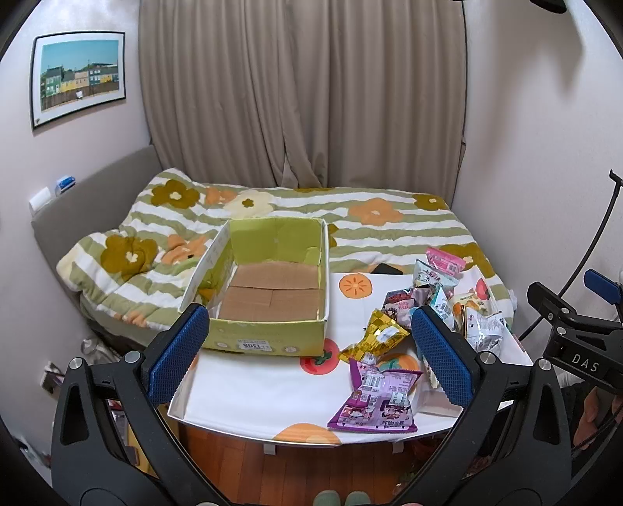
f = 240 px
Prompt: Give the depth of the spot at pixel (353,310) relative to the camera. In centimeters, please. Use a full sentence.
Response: From the lens, the spot at pixel (353,310) is about 56.5 cm away.

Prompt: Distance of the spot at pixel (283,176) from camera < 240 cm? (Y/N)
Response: Y

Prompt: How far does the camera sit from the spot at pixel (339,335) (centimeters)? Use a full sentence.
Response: The z-distance from the camera to the spot at pixel (339,335) is 50.4 cm.

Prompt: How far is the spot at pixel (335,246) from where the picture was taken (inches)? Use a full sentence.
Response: Along the camera's viewing axis, the spot at pixel (335,246) is 42.9 in out.

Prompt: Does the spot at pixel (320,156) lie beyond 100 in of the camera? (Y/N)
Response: N

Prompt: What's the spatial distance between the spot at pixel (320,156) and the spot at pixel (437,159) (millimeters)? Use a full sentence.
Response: The distance separating the spot at pixel (320,156) and the spot at pixel (437,159) is roughly 838 mm.

